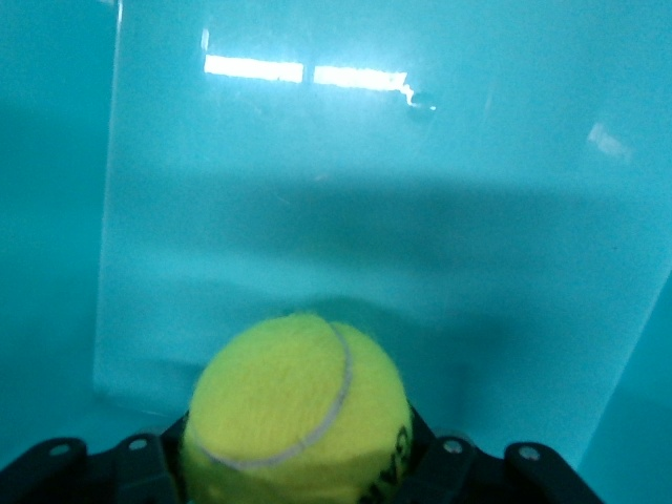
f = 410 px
Q1. As seen in the photo, which lies farther from the camera: the tennis ball at pixel [296, 411] or the spot at [143, 206]?
A1. the spot at [143, 206]

Q2. How distant is the tennis ball at pixel [296, 411] from the spot at [611, 337]? (in centimetres)
A2. 14.0 centimetres

Q3. Estimate how far from the lens the spot at [315, 222] is. (in centimetres)
A3. 15.5 centimetres

Q4. At what distance from the camera does the spot at [390, 402] appear? (in centimetres)
A4. 10.4 centimetres

Q5. Which is closer to the camera if you compare the spot at [266, 425] and the spot at [242, 183]?
A5. the spot at [266, 425]

